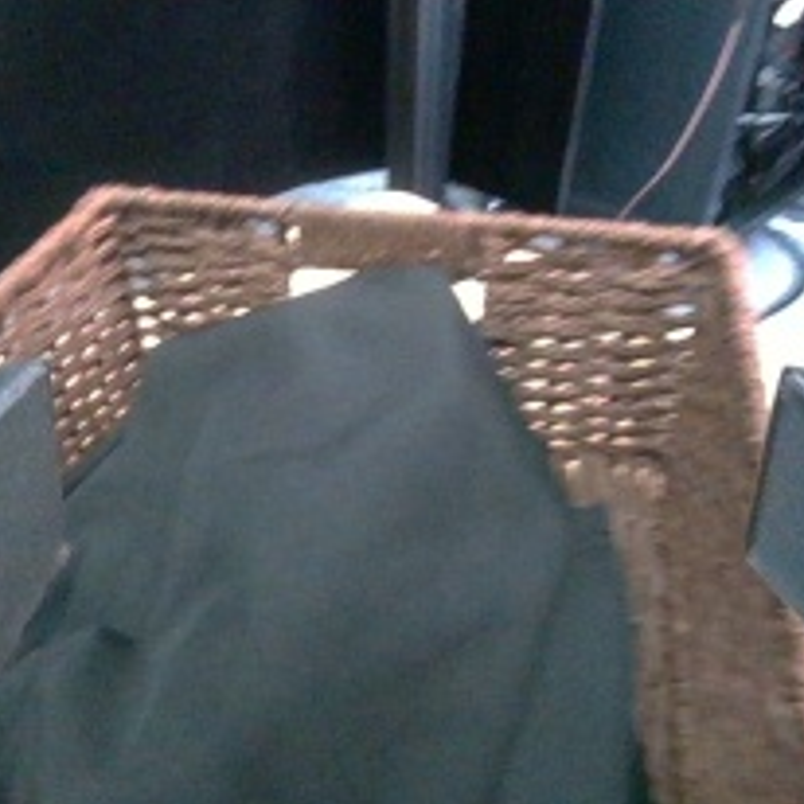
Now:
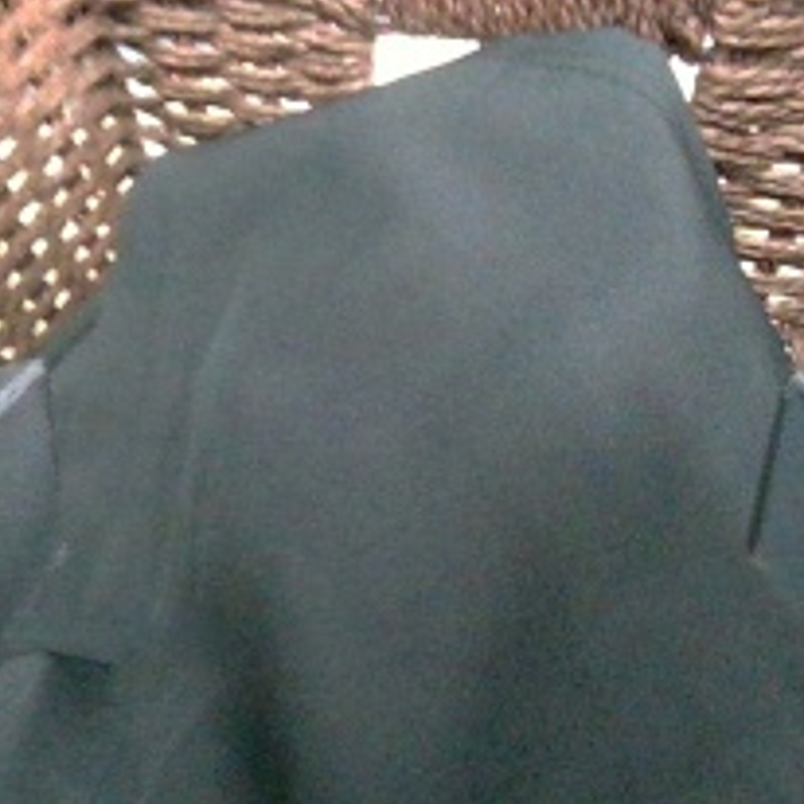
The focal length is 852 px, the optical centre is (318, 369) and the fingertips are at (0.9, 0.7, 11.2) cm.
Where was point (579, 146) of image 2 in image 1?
[402, 329]
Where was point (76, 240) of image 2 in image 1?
[99, 400]
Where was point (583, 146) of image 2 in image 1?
[404, 329]
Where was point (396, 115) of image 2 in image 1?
[301, 314]
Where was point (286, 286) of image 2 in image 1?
[237, 412]
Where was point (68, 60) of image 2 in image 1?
[102, 285]
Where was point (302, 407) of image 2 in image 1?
[247, 474]
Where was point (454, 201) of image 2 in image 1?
[332, 358]
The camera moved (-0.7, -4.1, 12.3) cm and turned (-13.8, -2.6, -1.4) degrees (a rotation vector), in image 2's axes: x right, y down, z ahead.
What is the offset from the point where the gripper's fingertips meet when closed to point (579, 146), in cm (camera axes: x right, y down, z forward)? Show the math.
In image 1: (402, 329)
Lens distortion: small
Without the rotation = (402, 329) rotated by (13.8, 2.6, 1.4) degrees = (449, 119)
Disparity in x = 449 - 579 = -130 px
Pixels from centre = 449 - 318 = 131 px
Depth = (focal length × move right - pixels from centre × move ahead) / disparity = (852 × (-0.7) - 131 × 12.3) / (-130) = (-596.4 - 1611.3) / (-130) = -2207.7 / (-130) = 17.0 cm
Right of the camera = (x - centre x) × depth / focal length = (579 - 318) × 17.0 / 852 = 5.2 cm
Down from the camera = (y - centre y) × depth / focal length = (146 - 369) × 17.0 / 852 = -4.4 cm
From the fingertips = (right, down, depth) - fingertips = (5.2, -4.4, 17.0) - (0.9, 0.7, 11.2) = (4.3, -5.1, 5.8) cm
Would closing now pinch that exact spot? no
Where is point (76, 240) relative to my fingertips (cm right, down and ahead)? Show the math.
In image 1: (99, 400)
Lens distortion: small
Without the rotation = (99, 400) rotated by (13.8, 2.6, 1.4) degrees = (138, 188)
Disparity in x = 138 - 76 = 62 px
Pixels from centre = 138 - 318 = -180 px
Depth = (focal length × move right - pixels from centre × move ahead) / disparity = (852 × (-0.7) - (-180) × 12.3) / 62 = (-596.4 - (-2214)) / 62 = 1617.6 / 62 = 26.1 cm
Right of the camera = (x - centre x) × depth / focal length = (76 - 318) × 26.1 / 852 = -7.4 cm
Down from the camera = (y - centre y) × depth / focal length = (240 - 369) × 26.1 / 852 = -4.0 cm
From the fingertips = (right, down, depth) - fingertips = (-7.4, -4.0, 26.1) - (0.9, 0.7, 11.2) = (-8.3, -4.7, 14.9) cm
Would closing now pinch that exact spot? no
